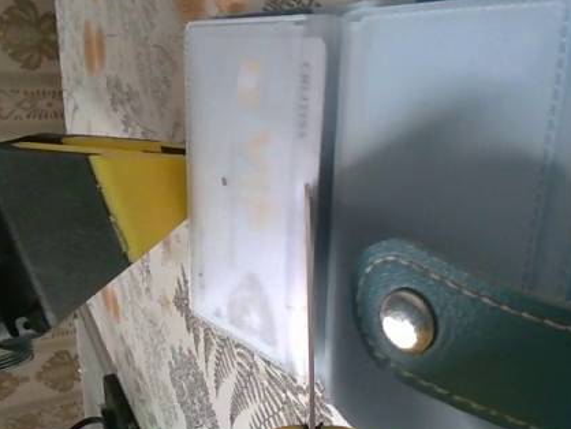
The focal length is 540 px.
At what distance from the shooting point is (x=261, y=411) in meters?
0.20

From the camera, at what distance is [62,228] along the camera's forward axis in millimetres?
168

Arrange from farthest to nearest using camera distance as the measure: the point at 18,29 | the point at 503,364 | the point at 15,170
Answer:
the point at 18,29
the point at 15,170
the point at 503,364

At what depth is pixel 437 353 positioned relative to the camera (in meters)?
0.08

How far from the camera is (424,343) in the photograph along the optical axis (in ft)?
0.26

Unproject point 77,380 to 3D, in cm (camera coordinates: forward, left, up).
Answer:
(72.8, 28.6, -22.9)

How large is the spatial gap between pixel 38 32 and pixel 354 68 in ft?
1.83

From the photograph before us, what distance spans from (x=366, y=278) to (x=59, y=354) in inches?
27.96

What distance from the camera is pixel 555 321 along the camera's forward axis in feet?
0.22

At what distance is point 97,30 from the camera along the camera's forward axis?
14.69 inches

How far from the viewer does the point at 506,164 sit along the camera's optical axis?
0.264ft

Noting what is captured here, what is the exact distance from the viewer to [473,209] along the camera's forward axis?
0.09 metres

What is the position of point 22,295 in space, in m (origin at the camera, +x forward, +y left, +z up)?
(0.179, 0.088, -0.027)

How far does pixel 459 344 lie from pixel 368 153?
0.04m

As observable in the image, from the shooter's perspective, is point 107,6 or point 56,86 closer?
point 107,6

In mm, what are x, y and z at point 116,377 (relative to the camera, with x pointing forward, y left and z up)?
(484, 154, -150)

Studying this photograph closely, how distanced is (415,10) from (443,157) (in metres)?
0.03

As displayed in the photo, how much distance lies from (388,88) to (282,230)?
4.9 cm

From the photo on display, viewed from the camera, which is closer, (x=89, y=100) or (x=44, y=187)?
(x=44, y=187)

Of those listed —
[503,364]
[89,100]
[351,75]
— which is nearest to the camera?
[503,364]

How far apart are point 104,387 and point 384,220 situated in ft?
1.51

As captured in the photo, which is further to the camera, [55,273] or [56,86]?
[56,86]

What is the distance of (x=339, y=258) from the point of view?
0.369 ft
